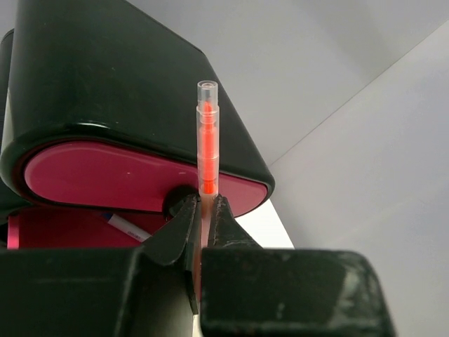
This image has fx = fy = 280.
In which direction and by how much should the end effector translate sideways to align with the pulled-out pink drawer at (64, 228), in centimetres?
Left: 9.4 cm

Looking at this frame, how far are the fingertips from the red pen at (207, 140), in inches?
1.6 in

